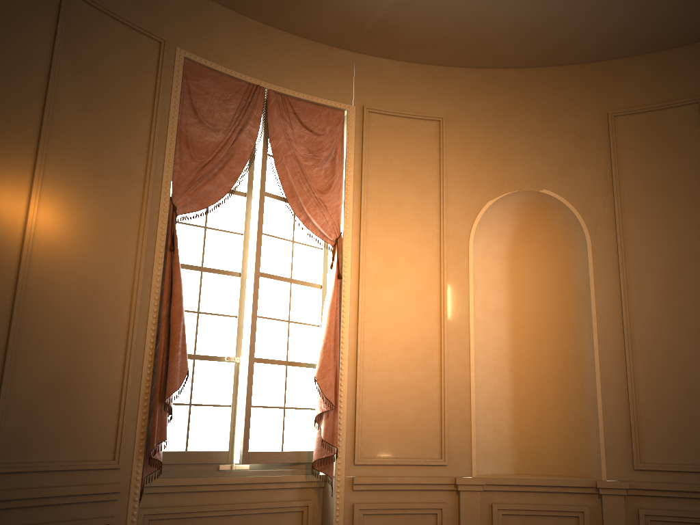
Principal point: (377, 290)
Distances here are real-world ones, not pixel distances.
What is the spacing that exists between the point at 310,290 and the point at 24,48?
7.78ft

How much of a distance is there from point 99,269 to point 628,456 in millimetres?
3781

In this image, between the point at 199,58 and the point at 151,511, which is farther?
the point at 199,58

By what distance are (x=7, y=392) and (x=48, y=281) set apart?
63 cm

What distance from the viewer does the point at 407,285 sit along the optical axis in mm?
4713

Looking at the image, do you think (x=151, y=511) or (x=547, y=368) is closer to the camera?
(x=151, y=511)

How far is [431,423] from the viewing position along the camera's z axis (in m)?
4.51

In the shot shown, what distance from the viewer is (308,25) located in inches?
185

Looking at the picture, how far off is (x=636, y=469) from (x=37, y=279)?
4.06 m

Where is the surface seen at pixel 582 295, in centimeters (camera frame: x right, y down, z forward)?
(164, 4, 486)

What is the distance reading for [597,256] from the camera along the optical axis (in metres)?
4.74

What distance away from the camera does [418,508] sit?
14.3 feet

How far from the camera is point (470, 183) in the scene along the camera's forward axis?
196 inches

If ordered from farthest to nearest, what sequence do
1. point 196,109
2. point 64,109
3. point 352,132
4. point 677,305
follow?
point 352,132 > point 677,305 > point 196,109 > point 64,109

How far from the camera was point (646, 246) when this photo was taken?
4651mm

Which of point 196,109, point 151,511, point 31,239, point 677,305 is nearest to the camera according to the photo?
point 31,239

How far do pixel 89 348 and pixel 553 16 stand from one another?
3964mm

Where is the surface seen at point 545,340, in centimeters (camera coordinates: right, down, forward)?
(141, 42, 508)

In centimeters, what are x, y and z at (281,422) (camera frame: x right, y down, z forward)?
(-69, 94, 433)

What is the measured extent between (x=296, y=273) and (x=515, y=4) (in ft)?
8.40

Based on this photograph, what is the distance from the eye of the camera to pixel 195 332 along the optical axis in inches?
164

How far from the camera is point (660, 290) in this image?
4.55m

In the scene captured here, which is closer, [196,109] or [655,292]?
[196,109]
